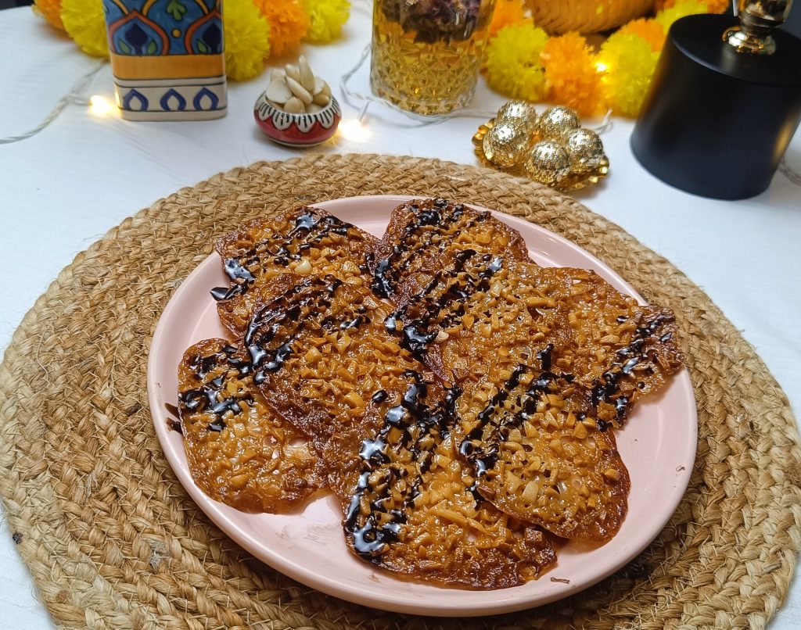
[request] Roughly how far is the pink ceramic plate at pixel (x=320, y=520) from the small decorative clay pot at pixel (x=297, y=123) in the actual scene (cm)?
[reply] 31.3 centimetres
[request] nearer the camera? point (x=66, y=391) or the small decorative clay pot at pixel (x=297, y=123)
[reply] Point (x=66, y=391)
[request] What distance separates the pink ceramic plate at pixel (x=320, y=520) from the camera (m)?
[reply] 0.520 metres
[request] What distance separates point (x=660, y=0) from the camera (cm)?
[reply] 88.9 centimetres
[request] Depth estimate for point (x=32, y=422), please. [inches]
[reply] 21.9 inches
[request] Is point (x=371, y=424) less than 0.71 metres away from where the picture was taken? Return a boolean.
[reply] True
